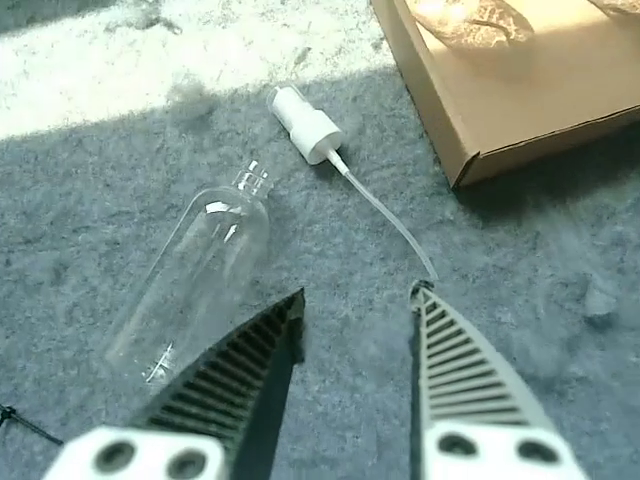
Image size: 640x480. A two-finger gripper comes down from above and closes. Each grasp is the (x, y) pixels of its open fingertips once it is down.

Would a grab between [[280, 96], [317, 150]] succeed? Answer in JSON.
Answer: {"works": false, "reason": "too_narrow"}

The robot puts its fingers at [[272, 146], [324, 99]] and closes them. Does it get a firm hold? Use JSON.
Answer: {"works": true}

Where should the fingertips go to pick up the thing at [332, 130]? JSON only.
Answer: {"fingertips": [[274, 190], [373, 109]]}

